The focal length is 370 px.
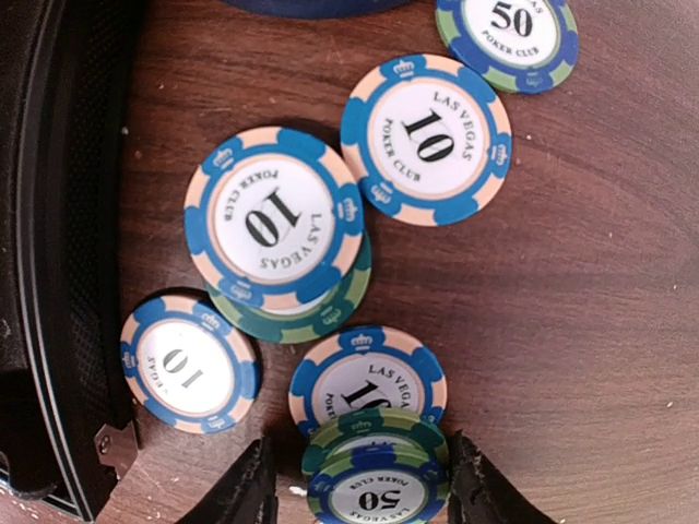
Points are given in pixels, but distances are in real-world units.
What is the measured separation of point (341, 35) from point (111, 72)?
5.5cm

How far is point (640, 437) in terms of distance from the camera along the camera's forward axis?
0.322ft

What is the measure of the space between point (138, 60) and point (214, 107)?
28 millimetres

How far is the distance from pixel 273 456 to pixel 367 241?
0.066 m

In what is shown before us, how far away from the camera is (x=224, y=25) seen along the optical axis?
0.075m

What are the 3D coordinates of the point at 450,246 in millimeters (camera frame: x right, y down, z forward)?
(22, -3, 85)

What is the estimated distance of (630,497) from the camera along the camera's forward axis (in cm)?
10.4

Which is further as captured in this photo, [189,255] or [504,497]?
[189,255]

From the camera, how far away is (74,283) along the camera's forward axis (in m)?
0.065

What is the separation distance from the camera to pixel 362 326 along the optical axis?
0.086m

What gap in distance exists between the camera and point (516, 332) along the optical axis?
0.089 metres

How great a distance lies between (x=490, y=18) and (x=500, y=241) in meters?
0.056

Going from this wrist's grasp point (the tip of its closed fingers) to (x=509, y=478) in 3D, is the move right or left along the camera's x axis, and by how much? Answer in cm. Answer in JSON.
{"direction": "right", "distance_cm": 4.8}

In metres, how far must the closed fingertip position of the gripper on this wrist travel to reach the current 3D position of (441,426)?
0.024

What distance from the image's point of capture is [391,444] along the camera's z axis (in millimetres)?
83

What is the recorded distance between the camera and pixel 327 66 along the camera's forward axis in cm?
7.8

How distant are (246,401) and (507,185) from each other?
84 millimetres

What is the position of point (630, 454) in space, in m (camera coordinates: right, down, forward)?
(0.104, 0.074, 0.099)

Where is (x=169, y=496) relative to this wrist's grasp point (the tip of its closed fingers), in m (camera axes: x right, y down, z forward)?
(-0.064, 0.025, 0.004)

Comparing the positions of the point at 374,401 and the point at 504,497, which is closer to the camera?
the point at 504,497

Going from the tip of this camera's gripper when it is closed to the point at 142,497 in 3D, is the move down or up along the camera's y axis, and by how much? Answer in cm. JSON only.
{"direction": "down", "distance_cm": 2.9}

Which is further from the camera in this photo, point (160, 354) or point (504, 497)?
point (160, 354)

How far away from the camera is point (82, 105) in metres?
0.059

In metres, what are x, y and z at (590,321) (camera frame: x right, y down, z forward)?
(0.067, 0.018, 0.089)
